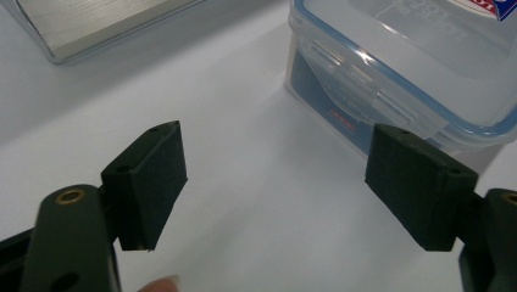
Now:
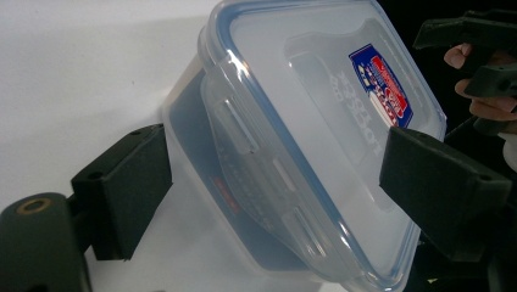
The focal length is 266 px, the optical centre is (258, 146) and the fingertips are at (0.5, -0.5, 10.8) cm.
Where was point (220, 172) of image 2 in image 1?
[331, 103]
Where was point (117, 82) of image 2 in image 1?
[255, 75]
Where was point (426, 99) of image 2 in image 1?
out of view
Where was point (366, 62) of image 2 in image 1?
out of view
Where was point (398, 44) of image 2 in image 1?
out of view
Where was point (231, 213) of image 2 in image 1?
[350, 133]
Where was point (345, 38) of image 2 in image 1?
out of view
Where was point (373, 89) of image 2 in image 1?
out of view
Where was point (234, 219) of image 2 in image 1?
[354, 137]
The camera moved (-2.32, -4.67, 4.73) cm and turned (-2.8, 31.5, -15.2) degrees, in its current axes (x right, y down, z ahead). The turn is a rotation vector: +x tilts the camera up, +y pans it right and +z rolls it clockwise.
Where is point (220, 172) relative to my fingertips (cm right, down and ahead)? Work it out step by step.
In image 1: (331, 103)
Lens distortion: small
With the camera's turn undone = (331, 103) rotated by (2.8, -31.5, 15.2) degrees = (193, 91)
Shift in y = 91 − 172 = -81 px
Pixels from centre = 91 − 146 = -55 px
Depth = (focal length × move down − pixels from centre × move ahead) ÷ shift = (266 × (-4.67) − (-55) × 4.73) ÷ (-81) = (-1242.22 − (-260.15)) ÷ (-81) = -982.07 ÷ (-81) = 12.1 cm
Right of the camera = (x − centre x) × depth ÷ focal length = (220 − 258) × 12.1 ÷ 266 = -1.7 cm
Down from the camera = (y − centre y) × depth ÷ focal length = (172 − 146) × 12.1 ÷ 266 = 1.2 cm
From the fingertips = (right, down, depth) − fingertips = (-1.7, 1.2, 12.1) − (0.5, -0.5, 10.8) = (-2.2, 1.7, 1.3) cm
If I closed now, would that point be between the fingertips? no
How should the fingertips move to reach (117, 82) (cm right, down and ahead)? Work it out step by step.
In image 1: (255, 75)
Lens distortion: small
With the camera's turn undone = (255, 75) rotated by (2.8, -31.5, 15.2) degrees = (118, 29)
Shift in y = 29 − 82 = -53 px
Pixels from centre = 29 − 146 = -117 px
Depth = (focal length × move down − pixels from centre × move ahead) ÷ shift = (266 × (-4.67) − (-117) × 4.73) ÷ (-53) = (-1242.22 − (-553.41)) ÷ (-53) = -688.81 ÷ (-53) = 13.0 cm
Right of the camera = (x − centre x) × depth ÷ focal length = (117 − 258) × 13.0 ÷ 266 = -6.9 cm
Down from the camera = (y − centre y) × depth ÷ focal length = (82 − 146) × 13.0 ÷ 266 = -3.1 cm
From the fingertips = (right, down, depth) − fingertips = (-6.9, -3.1, 13.0) − (0.5, -0.5, 10.8) = (-7.4, -2.6, 2.2) cm
If I closed now, would that point be between the fingertips? no
